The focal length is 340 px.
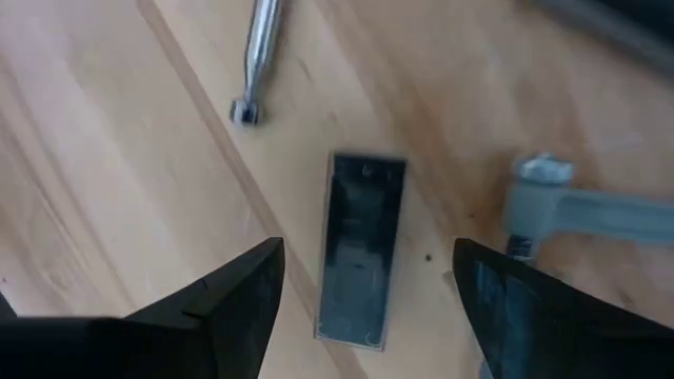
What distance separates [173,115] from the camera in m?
0.123

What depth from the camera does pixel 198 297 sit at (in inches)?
2.59

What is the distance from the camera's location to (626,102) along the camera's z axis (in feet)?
0.318

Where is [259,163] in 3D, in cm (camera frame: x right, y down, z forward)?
(-2.8, -1.0, 12.1)

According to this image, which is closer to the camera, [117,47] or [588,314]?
[588,314]

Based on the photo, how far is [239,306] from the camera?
0.229 ft

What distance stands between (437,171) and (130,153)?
11.4 cm

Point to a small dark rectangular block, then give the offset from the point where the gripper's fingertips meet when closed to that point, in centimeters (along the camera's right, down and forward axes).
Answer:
[359,250], offset (-0.4, 0.1, 0.2)

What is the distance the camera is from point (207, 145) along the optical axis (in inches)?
4.83

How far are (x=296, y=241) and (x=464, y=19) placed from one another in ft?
0.297

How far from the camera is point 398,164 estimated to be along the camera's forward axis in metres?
0.103

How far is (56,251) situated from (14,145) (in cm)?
4.6

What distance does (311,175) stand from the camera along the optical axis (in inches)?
4.66

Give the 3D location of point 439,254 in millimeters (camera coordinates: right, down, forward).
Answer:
(35, 21, 116)

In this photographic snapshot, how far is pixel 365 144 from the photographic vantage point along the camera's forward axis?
0.370 ft

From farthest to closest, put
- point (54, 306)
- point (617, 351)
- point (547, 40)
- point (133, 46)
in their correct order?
point (54, 306), point (133, 46), point (547, 40), point (617, 351)

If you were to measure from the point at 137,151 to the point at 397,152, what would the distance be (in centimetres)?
9.7

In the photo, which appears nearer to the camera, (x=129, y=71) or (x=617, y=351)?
(x=617, y=351)
